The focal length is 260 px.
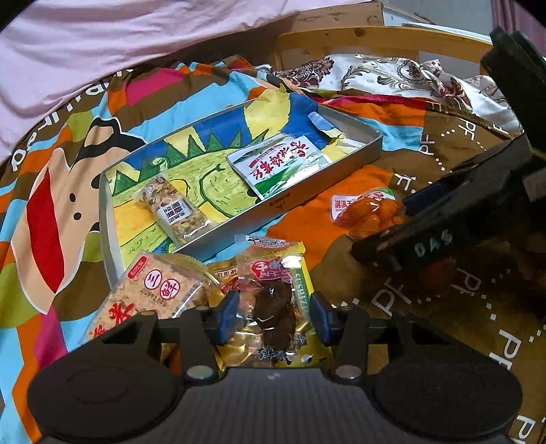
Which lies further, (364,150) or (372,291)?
(364,150)

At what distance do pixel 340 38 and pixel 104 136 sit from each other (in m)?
0.577

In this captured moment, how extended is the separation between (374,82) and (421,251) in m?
0.408

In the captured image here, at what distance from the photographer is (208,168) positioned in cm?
34.1

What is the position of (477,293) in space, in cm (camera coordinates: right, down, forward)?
(15.4, 4.3, 14.3)

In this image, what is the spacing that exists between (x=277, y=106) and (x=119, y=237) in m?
0.336

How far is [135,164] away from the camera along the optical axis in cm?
35.5

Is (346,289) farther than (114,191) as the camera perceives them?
No

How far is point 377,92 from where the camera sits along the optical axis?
1.221 feet

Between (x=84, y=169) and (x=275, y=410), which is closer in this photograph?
(x=275, y=410)

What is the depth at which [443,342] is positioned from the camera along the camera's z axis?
67mm

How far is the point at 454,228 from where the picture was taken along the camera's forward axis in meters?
0.099

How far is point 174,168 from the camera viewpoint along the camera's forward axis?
354 mm

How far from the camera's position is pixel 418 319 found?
0.279 feet

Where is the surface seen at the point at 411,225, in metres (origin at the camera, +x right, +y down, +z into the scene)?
(0.079, -0.007, 0.132)

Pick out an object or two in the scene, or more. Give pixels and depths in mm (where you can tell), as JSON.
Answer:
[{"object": "clear dark-jerky packet", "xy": [273, 301]}, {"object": "colourful bedspread", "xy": [372, 112], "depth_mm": 337}]

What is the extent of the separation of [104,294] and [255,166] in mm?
227

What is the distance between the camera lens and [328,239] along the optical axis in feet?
0.716
